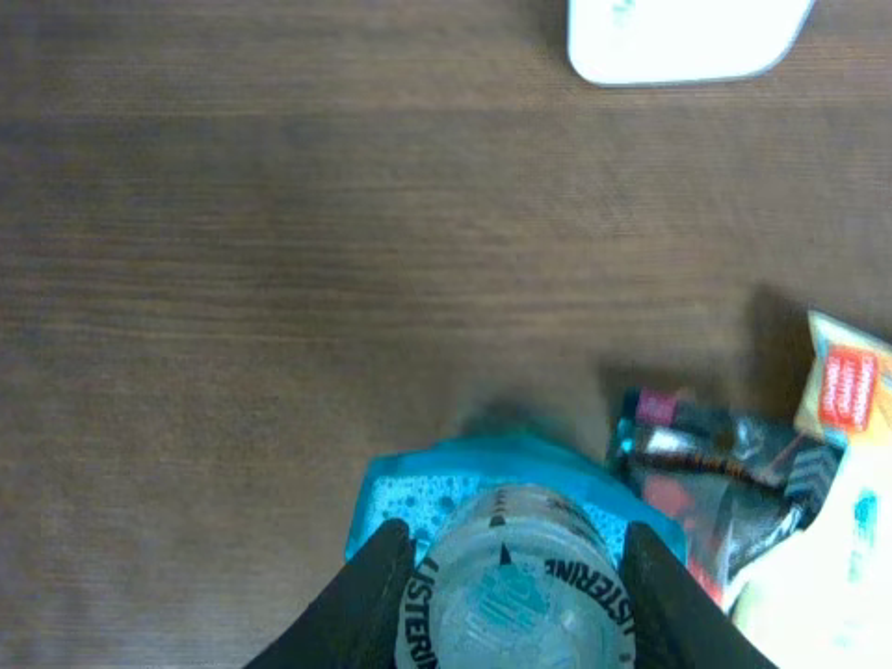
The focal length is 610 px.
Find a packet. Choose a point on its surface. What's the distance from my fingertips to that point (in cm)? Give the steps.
Where the fingertips would meet: pixel (510, 554), depth ~ 9.5 cm
Packet: pixel (721, 467), depth ~ 22.8 cm
Ahead = object depth - fingertip depth = 22.8 - 9.5 = 13.3 cm
Right of the fingertips ~ 8.0 cm
Down from the fingertips ~ 1.6 cm
Total distance = sqrt(ahead**2 + right**2 + down**2) = sqrt(13.3**2 + 8.0**2 + 1.6**2) = 15.6 cm
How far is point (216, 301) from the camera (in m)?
0.27
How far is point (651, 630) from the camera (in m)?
0.07
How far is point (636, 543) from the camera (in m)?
0.08
